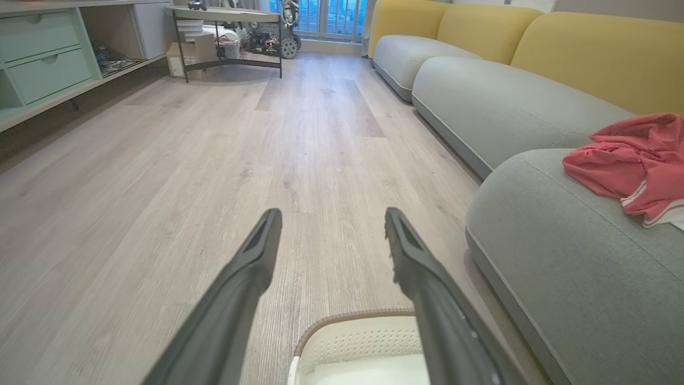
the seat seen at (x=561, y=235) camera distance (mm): 428
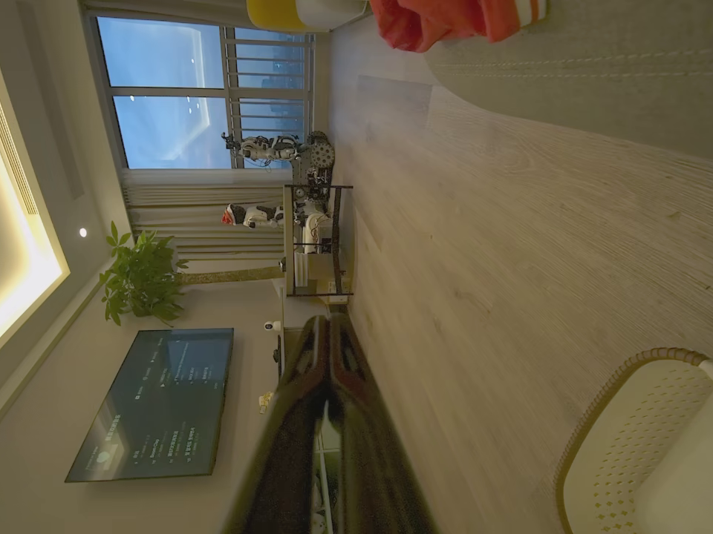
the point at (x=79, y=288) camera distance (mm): 3263
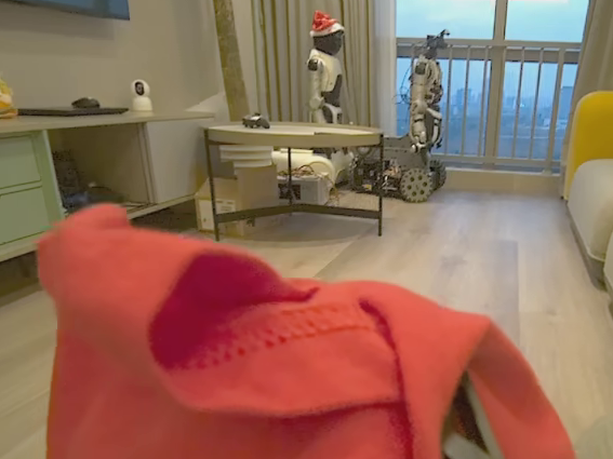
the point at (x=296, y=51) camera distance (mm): 3767
